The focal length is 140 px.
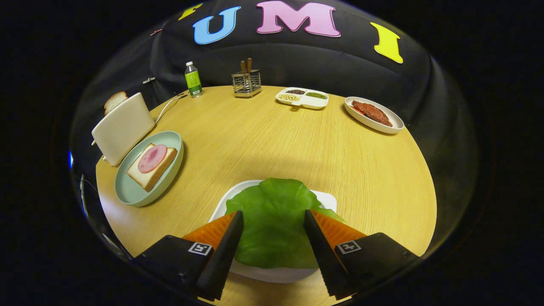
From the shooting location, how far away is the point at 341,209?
0.163m

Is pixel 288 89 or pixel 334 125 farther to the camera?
pixel 288 89

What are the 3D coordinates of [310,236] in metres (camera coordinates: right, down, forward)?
(0.032, 0.082, 0.107)

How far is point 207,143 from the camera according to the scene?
27.3 cm

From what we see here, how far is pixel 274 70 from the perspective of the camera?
516 mm

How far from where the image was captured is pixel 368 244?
0.058 m

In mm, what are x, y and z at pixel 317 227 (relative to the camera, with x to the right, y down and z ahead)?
(36, 68, 103)

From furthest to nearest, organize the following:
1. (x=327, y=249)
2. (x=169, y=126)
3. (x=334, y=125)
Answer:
(x=169, y=126) → (x=334, y=125) → (x=327, y=249)

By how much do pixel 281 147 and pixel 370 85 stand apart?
0.560 meters

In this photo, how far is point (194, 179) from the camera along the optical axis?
0.679 ft

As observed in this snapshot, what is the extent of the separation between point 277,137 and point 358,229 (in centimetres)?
23.4

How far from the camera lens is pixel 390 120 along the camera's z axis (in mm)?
313

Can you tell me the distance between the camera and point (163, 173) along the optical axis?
0.196 meters

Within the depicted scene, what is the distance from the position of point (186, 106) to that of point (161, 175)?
16.90 inches

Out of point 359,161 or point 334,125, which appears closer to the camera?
point 359,161

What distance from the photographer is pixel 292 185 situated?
0.154 m

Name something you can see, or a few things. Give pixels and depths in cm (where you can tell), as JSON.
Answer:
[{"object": "pale green plate", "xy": [127, 193]}, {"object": "white toaster", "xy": [123, 127]}, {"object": "leafy greens", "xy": [274, 221], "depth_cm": 13.0}, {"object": "wire utensil holder", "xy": [246, 83]}, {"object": "small bottle", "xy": [193, 79], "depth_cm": 44.3}, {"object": "oval white dish", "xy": [376, 123], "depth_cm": 26.6}]

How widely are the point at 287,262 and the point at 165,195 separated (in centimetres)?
22.7
